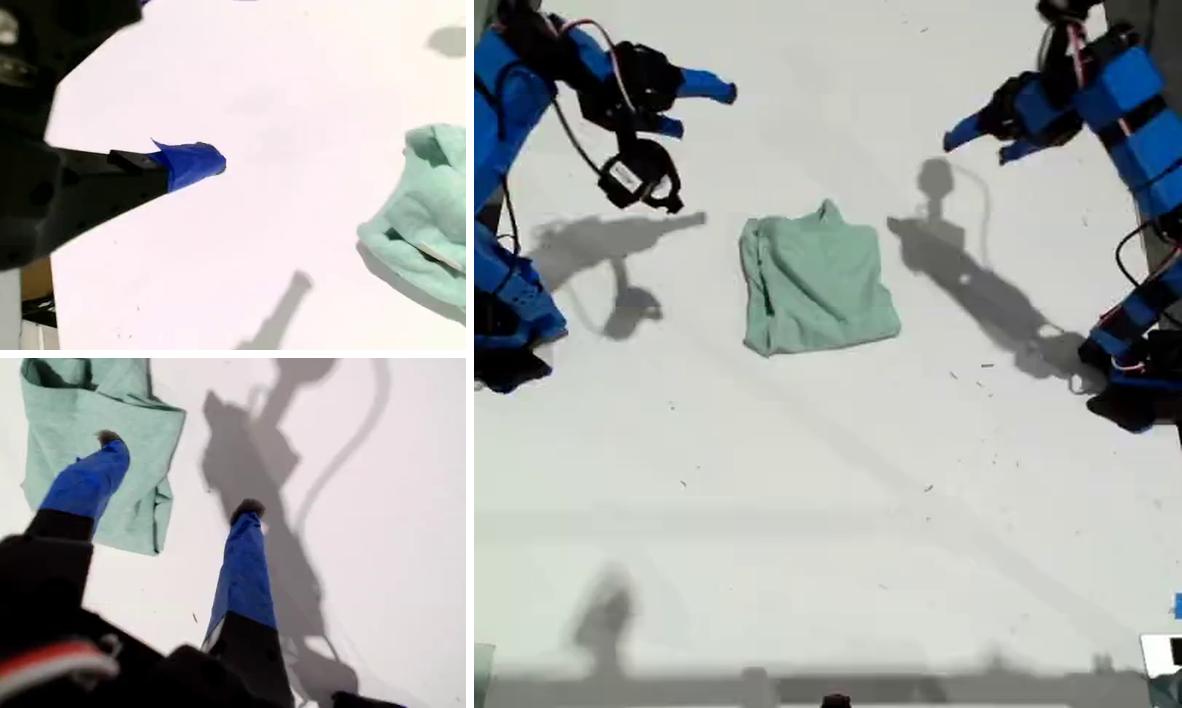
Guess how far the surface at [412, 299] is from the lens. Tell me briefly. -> 163 mm.
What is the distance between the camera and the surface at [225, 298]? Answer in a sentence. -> It's about 222 mm away.
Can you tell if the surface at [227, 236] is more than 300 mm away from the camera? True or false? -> False.
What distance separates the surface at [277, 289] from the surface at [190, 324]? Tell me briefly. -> Straight line: 74 mm.
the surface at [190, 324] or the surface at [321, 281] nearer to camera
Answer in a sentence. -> The surface at [321, 281] is closer.
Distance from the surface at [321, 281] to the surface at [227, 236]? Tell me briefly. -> Just about 81 mm.
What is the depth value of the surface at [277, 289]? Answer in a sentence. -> That's 204 mm.
